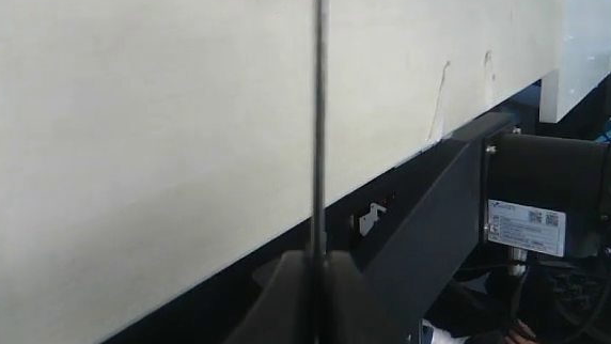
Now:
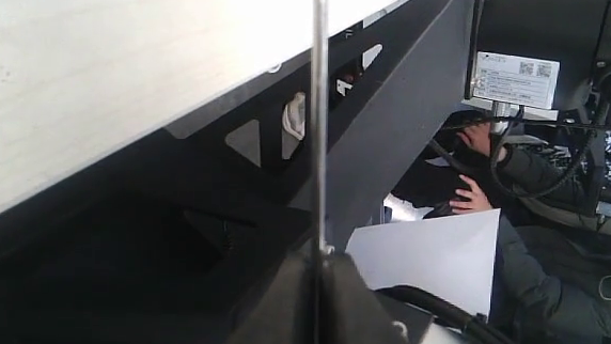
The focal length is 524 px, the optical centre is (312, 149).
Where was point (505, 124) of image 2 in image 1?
[523, 268]
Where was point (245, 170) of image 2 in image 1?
hidden
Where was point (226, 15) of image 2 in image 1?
[246, 195]
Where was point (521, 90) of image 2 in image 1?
[533, 237]
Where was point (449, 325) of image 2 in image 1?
out of view
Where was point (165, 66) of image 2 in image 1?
[191, 244]
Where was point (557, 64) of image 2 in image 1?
[563, 215]
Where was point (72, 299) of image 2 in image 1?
out of view
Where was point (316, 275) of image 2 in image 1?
on the gripper
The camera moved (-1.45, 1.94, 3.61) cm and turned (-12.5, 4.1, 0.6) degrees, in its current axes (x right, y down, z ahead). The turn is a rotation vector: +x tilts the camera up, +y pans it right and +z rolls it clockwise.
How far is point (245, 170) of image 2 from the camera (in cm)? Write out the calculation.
Same point in image 1: hidden, so can't triangulate
Estimated depth ≈ 41.8 cm
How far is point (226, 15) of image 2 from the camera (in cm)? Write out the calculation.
Same point in image 1: (246, 195)
Lens distortion: small
Corrected for the turn = (246, 195) rotated by (12.5, -4.1, -0.6) degrees = (207, 81)
Parallax in y = 81 - 15 = 66 px
Pixels from centre = 81 - 149 = -68 px
Depth = (focal length × move down - pixels from centre × move ahead) / parallax = (524 × 1.94 - (-68) × 3.61) / 66 = (1016.56 - (-245.48)) / 66 = 1262.04 / 66 = 19.1 cm
